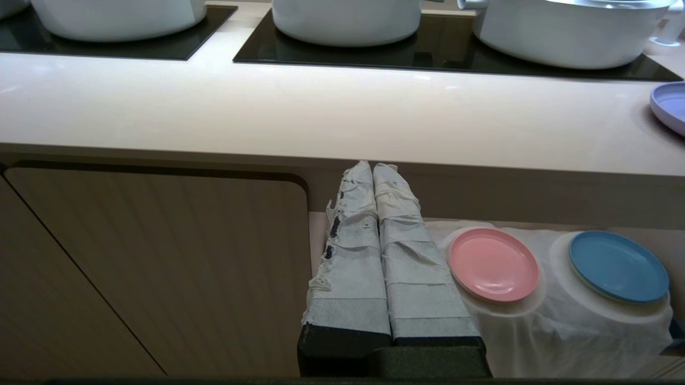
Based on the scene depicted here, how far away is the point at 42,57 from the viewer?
0.62 meters

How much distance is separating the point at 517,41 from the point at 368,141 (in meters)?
0.40

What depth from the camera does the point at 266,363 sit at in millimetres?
822

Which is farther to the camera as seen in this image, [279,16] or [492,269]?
[492,269]

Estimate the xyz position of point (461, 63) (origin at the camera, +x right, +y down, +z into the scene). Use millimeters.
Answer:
(214, -245, 639)

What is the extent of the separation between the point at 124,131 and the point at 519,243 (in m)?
0.82

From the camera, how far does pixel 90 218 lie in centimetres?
50.9

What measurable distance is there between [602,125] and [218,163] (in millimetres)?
533

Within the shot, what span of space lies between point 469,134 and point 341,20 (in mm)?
338

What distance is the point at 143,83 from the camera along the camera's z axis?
1.822 feet

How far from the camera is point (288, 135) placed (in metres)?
0.45

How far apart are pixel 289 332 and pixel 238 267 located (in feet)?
0.74

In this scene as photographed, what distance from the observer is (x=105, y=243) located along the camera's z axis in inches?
21.48

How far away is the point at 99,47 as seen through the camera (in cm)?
66.1

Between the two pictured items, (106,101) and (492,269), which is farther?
(492,269)

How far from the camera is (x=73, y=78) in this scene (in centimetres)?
56.2

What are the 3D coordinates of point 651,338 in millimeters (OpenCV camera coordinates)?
(649, 303, 733)

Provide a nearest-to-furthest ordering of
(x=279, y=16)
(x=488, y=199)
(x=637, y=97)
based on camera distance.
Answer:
(x=488, y=199) → (x=637, y=97) → (x=279, y=16)

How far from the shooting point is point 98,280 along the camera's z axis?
2.026 ft

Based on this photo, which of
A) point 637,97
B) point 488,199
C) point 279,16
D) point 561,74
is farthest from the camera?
point 279,16

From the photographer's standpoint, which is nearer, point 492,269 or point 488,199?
point 488,199

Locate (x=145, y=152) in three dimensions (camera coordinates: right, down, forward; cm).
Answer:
(-24.6, -5.5, 42.5)

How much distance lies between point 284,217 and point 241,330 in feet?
1.18
